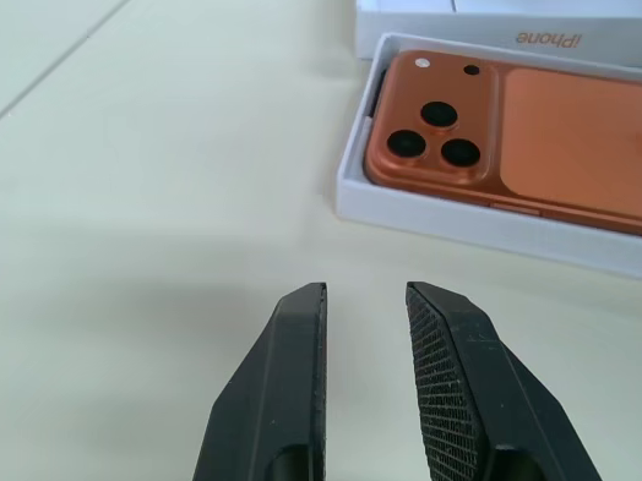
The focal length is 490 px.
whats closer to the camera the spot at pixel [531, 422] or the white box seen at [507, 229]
spot at pixel [531, 422]
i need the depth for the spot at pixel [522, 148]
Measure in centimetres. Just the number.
18.5
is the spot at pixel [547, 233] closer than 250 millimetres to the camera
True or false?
True.
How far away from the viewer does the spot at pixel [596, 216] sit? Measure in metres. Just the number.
0.167
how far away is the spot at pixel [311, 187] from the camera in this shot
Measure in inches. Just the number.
7.9
